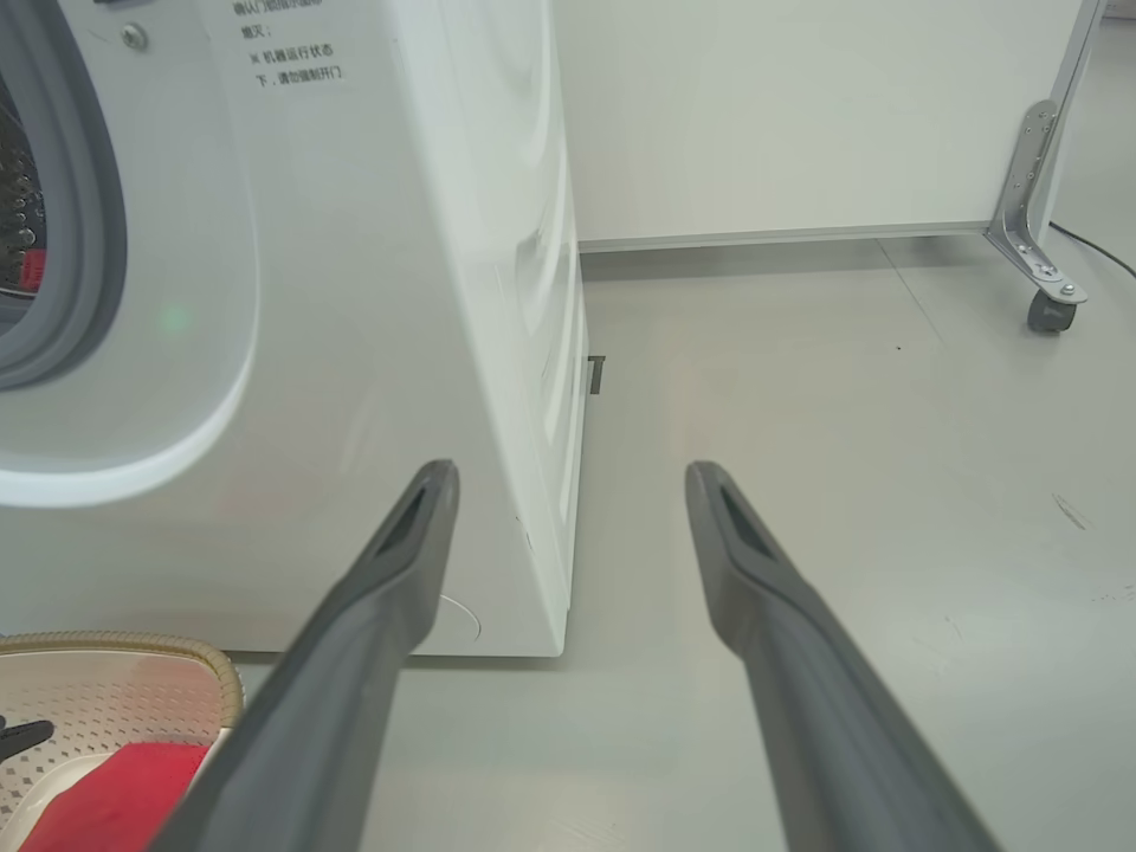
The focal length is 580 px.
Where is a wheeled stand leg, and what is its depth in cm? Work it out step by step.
Location: (1051, 315)
Edge pixels: (1017, 140), (1046, 331)
Apparent span = sqrt((1046 - 1017)^2 + (331 - 140)^2) = 193 px
Real span: about 24.1 cm
Distance = focal length * real span / apparent span = 580 * 24.1 / 193 = 72.4 cm
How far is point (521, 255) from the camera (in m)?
0.355
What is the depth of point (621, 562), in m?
0.533
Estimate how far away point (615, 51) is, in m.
0.667
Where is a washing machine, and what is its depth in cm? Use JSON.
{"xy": [188, 273], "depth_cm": 25.4}
